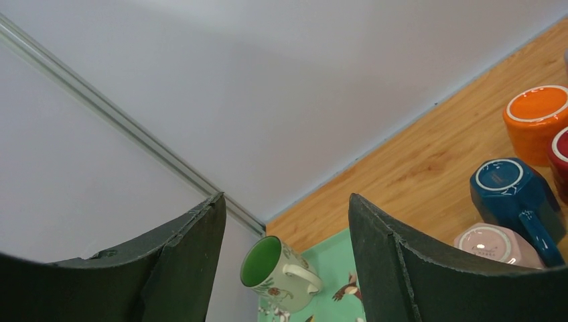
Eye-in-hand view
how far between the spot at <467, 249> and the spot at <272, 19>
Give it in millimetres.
Roughly 510 millimetres

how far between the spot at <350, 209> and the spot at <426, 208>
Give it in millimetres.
Roughly 420 millimetres

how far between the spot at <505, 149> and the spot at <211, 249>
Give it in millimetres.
Roughly 532 millimetres

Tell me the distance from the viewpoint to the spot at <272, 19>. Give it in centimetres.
Roughly 57 centimetres

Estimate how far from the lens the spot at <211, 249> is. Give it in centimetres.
Roughly 12 centimetres

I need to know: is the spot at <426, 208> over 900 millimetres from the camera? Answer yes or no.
No

